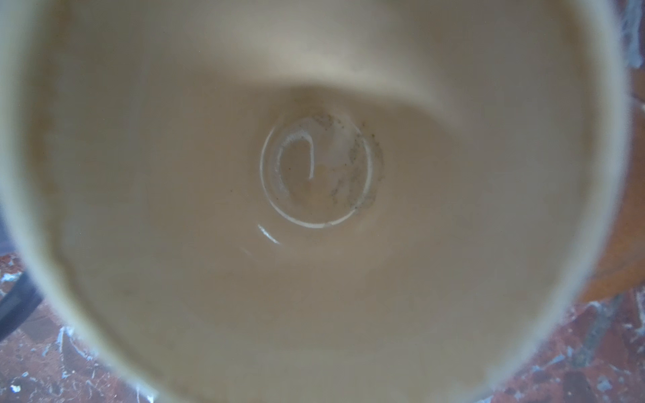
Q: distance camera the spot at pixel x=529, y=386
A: 13.3 cm
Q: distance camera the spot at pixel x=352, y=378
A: 6.3 cm
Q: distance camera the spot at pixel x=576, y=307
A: 12.7 cm
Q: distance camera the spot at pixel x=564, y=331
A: 12.9 cm
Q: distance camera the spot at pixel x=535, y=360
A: 13.1 cm
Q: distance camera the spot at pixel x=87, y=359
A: 14.6 cm
